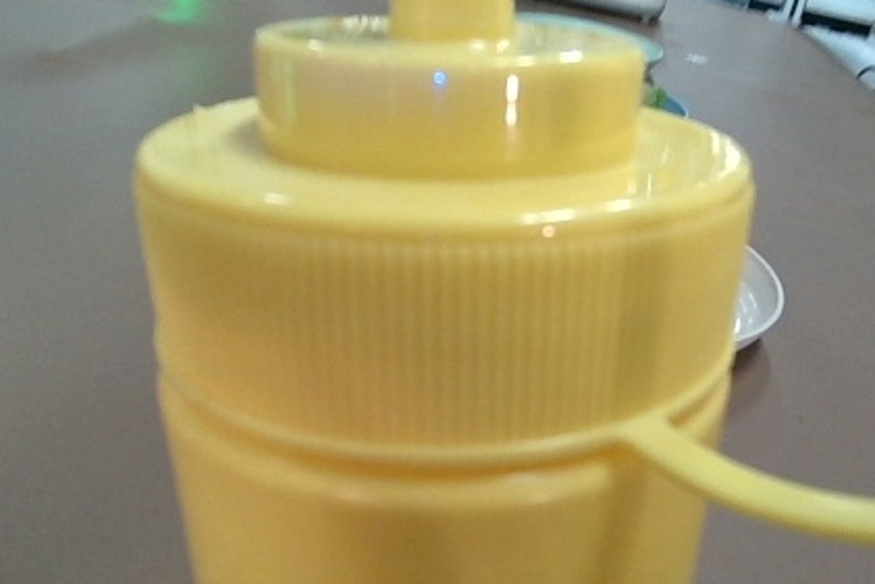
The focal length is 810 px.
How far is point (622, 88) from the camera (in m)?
0.07
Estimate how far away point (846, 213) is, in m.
0.67
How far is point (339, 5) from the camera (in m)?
1.00
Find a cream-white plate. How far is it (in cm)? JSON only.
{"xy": [761, 289], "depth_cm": 46.3}
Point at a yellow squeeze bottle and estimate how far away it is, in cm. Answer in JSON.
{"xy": [439, 262], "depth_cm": 6.0}
